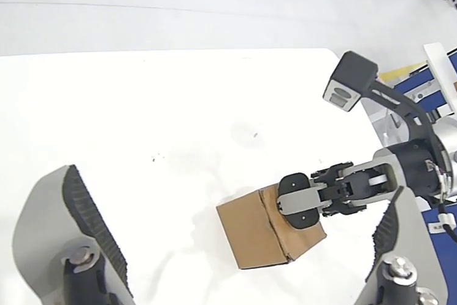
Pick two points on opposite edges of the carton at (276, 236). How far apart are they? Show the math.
Actual size ≈ 8.2 cm
Opposite edges: (258, 189), (287, 263)
Apparent size = √((287 - 258)² + (263 - 189)²) = 79 px
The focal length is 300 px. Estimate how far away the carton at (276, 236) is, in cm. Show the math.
Distance = focal length · actual size / apparent size = 300 · 8.2 / 79 = 31.1 cm
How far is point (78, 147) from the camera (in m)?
0.279
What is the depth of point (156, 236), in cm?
30.1
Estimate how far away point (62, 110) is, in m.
0.280
